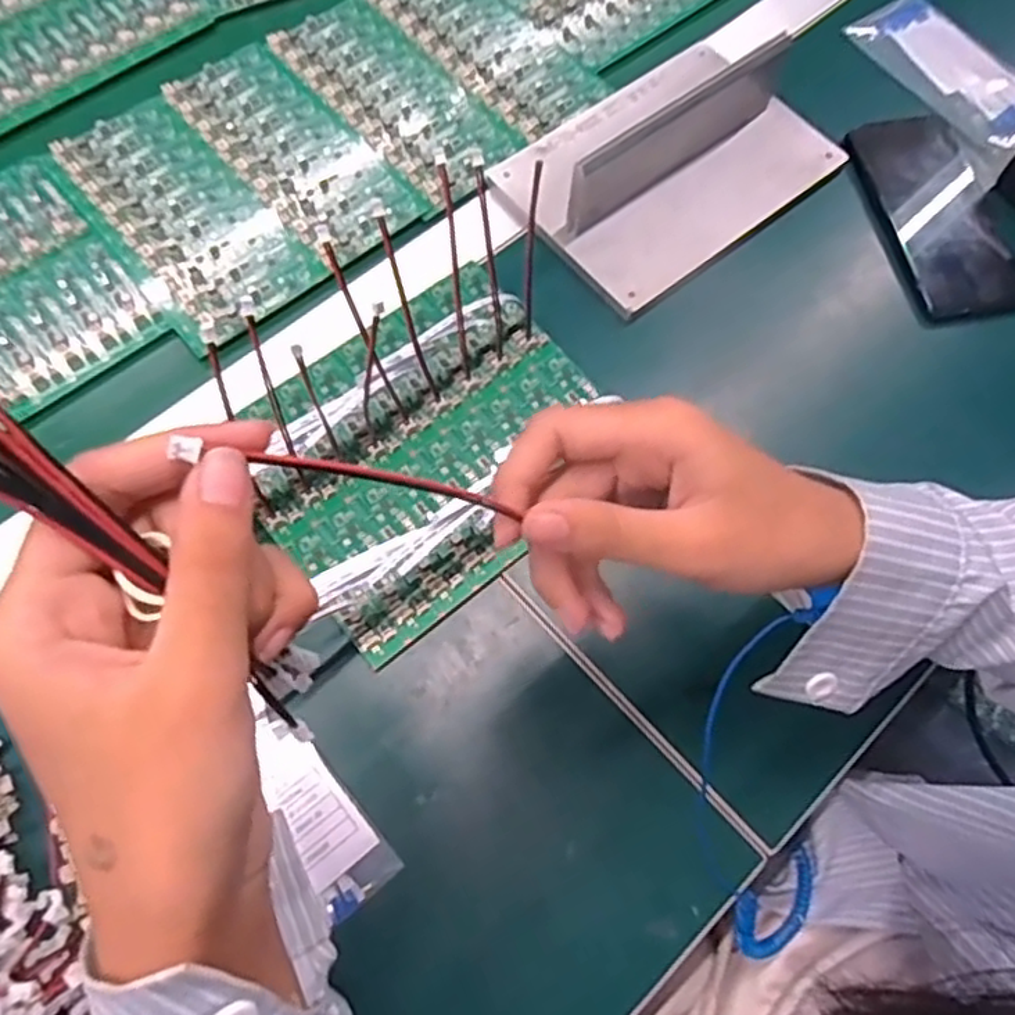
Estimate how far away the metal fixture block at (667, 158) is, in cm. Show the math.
Endpoints: (506, 207), (788, 37)
Physical size ~ 21.0 cm
Size in the image = sqrt((788 - 506)**2 + (207 - 37)**2) = 329 px
Focal length ~ 790 px
Depth = focal length * physical size / size in the image = 790 * 21.0 / 329 = 50.4 cm
